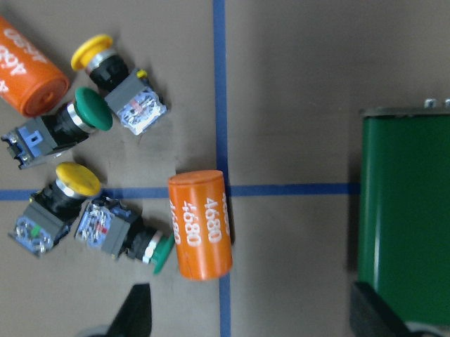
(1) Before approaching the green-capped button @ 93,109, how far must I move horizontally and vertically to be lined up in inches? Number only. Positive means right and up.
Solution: [-4, 4]
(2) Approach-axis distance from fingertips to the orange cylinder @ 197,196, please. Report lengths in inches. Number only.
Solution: 4
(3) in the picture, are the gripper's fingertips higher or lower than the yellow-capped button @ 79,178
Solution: lower
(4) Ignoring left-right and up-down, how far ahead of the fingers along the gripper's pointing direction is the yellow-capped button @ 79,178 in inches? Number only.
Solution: 4
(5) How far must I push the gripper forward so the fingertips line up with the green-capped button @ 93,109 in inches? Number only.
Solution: 4
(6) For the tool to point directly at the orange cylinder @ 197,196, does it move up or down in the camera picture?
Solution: up
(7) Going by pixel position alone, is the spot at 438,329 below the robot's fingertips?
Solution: yes
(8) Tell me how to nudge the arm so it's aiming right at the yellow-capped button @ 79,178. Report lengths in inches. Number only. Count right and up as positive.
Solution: [-5, 2]
